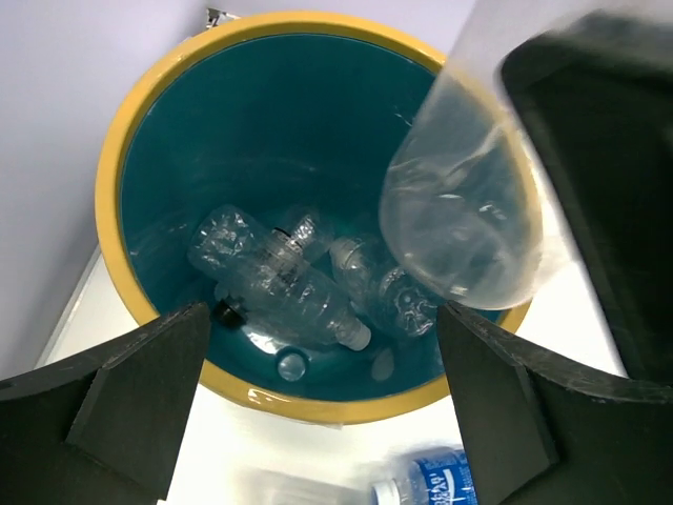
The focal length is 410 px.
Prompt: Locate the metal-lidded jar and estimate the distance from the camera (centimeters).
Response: No metal-lidded jar visible.

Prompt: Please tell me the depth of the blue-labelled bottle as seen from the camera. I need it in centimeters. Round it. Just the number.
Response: 39

